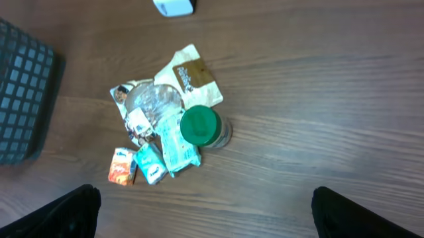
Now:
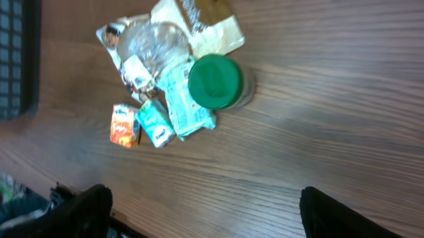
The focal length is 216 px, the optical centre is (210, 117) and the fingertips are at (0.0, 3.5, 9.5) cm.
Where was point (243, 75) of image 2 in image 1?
[220, 120]
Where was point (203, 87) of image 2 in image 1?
[191, 128]
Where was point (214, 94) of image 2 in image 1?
[199, 133]
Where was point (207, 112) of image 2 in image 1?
[194, 151]
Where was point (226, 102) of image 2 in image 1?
[208, 138]
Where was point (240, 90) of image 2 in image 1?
[219, 131]
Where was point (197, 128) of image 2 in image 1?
[185, 165]
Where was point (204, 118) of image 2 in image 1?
[191, 156]
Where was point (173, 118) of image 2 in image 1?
[166, 157]
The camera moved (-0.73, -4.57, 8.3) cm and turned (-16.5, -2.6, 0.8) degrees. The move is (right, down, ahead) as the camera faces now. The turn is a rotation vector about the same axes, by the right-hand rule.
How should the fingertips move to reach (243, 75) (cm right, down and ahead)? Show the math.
In image 1: (220, 120)
Lens distortion: small
Without the rotation = (220, 120) rotated by (16.5, 2.6, -0.8) degrees = (230, 56)
Disparity in y = 56 − 75 = -19 px
Pixels from centre = 56 − 117 = -61 px
Depth = (focal length × move down − pixels from centre × move ahead) ÷ disparity = (216 × (-4.57) − (-61) × 8.3) ÷ (-19) = (-987.12 − (-506.3)) ÷ (-19) = -480.82 ÷ (-19) = 25.3 cm
Right of the camera = (x − centre x) × depth ÷ focal length = (243 − 210) × 25.3 ÷ 216 = 3.9 cm
Down from the camera = (y − centre y) × depth ÷ focal length = (75 − 117) × 25.3 ÷ 216 = -4.9 cm
Offset = (right, down, depth) − fingertips = (3.9, -4.9, 25.3) − (0.0, 3.5, 9.5) = (3.9, -8.4, 15.8) cm
Would the fingertips close on that exact spot? no
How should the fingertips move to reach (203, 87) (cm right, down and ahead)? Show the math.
In image 1: (191, 128)
Lens distortion: small
Without the rotation = (191, 128) rotated by (16.5, 2.6, -0.8) degrees = (200, 65)
Disparity in y = 65 − 87 = -22 px
Pixels from centre = 65 − 117 = -52 px
Depth = (focal length × move down − pixels from centre × move ahead) ÷ disparity = (216 × (-4.57) − (-52) × 8.3) ÷ (-22) = (-987.12 − (-431.6)) ÷ (-22) = -555.52 ÷ (-22) = 25.3 cm
Right of the camera ≈ -0.7 cm
Down from the camera ≈ -3.6 cm
Offset = (right, down, depth) − fingertips = (-0.7, -3.6, 25.3) − (0.0, 3.5, 9.5) = (-0.7, -7.1, 15.8) cm
Would the fingertips close on that exact spot? no
